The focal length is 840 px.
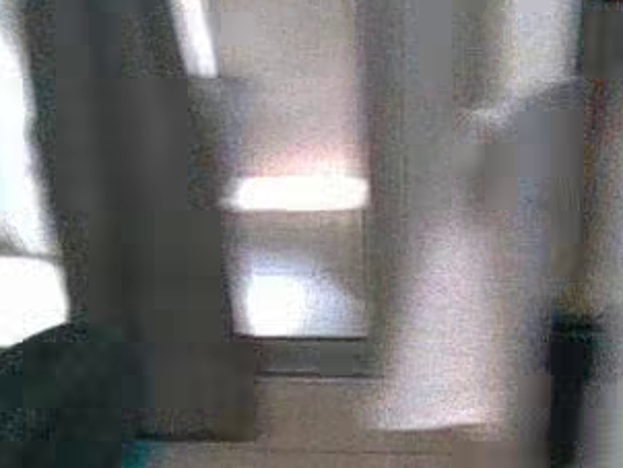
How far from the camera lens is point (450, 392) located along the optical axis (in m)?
0.45

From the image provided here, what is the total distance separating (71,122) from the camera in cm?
105.1

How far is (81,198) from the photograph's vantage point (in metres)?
1.09

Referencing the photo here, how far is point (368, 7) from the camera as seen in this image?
1.13 meters

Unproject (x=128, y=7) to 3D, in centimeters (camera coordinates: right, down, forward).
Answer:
(-20.9, -25.8, 99.9)

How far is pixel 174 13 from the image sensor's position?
100.8cm

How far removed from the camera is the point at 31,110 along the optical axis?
1066 millimetres

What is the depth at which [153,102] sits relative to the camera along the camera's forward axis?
103.8 cm

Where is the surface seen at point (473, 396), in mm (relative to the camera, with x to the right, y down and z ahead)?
(87, 88, 445)

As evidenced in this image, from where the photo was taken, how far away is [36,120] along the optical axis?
3.497 ft

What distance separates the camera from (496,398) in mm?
428
